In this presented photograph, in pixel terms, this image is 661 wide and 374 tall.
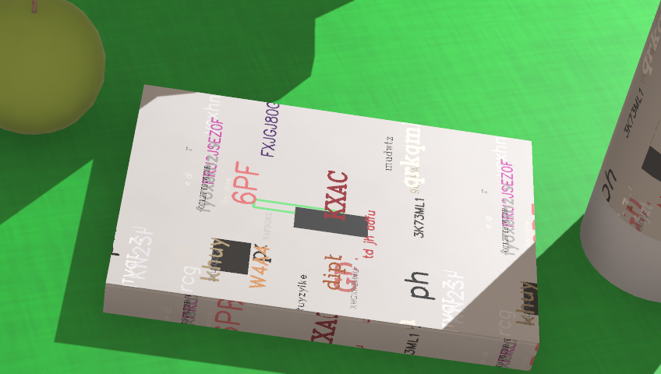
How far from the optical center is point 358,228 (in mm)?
848

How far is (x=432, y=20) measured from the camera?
3.273 feet

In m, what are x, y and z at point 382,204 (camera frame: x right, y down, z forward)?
(0.025, 0.008, 0.862)

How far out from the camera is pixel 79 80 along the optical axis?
854 millimetres

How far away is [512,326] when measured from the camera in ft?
2.687

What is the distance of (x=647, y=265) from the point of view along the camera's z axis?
2.805ft

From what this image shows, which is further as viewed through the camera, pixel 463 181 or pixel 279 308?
pixel 463 181

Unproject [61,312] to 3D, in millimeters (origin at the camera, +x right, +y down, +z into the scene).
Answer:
(-122, 57, 810)

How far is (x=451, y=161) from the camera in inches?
35.06

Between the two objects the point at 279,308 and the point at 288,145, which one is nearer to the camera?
the point at 279,308

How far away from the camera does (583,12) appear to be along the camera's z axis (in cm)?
102.3

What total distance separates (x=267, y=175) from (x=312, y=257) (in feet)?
0.182

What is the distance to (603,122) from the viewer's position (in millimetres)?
958

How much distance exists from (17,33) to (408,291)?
221mm

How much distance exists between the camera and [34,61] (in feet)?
2.760

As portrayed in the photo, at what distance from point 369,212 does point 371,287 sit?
0.159 feet

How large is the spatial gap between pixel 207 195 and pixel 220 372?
0.094 m

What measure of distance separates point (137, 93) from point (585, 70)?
0.250 m

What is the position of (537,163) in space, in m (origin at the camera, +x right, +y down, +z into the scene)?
(0.108, -0.012, 0.928)

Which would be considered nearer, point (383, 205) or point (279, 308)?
point (279, 308)

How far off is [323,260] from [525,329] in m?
0.098
